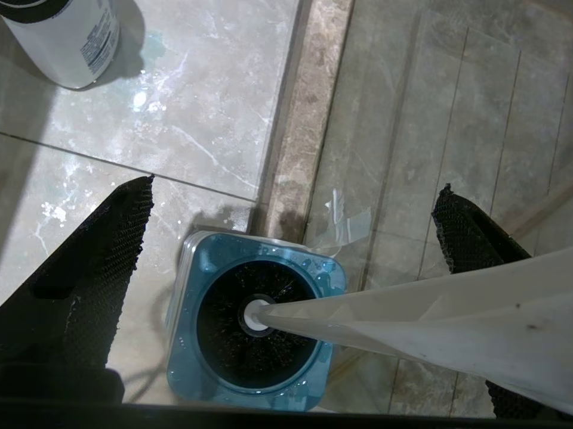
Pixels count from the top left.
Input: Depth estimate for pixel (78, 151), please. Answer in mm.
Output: 361 millimetres
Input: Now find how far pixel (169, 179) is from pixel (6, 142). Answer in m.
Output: 0.155 metres
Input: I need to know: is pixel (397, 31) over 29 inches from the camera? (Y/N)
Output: N
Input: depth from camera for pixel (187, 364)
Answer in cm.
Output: 22.4 centimetres
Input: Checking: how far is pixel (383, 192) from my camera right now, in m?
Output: 0.445 metres
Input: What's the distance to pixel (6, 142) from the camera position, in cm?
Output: 34.1 centimetres
